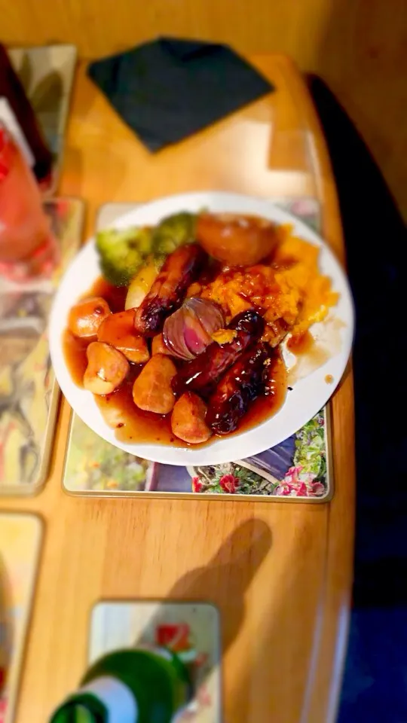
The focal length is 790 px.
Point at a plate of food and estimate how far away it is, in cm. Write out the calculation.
Position in the image: (201, 327)
Opposite edges: (54, 364), (348, 294)
Size in the image = √((348 - 54)² + (364 - 294)²) = 302 px
True size ≈ 26.9 cm
Distance from the camera = focal length · true size / size in the image = 790 · 26.9 / 302 = 70.4 cm
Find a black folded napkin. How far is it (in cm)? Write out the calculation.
Position in the image: (175, 87)
Opposite edges: (103, 90), (269, 83)
Size in the image = √((269 - 103)² + (90 - 83)²) = 166 px
True size ≈ 17.9 cm
Distance from the camera = focal length · true size / size in the image = 790 · 17.9 / 166 = 85.2 cm
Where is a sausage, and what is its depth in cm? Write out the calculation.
Position in the image: (169, 288)
Opposite edges: (139, 333), (197, 245)
Size in the image = √((197 - 139)² + (333 - 245)²) = 105 px
True size ≈ 9.5 cm
Distance from the camera = focal length · true size / size in the image = 790 · 9.5 / 105 = 71.5 cm
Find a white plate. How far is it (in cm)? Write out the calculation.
Position in the image: (301, 390)
Opposite edges: (52, 311), (346, 363)
Size in the image = √((346 - 52)² + (363 - 311)²) = 299 px
True size ≈ 26.2 cm
Distance from the camera = focal length · true size / size in the image = 790 · 26.2 / 299 = 69.2 cm
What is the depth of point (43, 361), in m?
0.736
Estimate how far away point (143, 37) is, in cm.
90.9
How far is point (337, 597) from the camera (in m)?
0.619
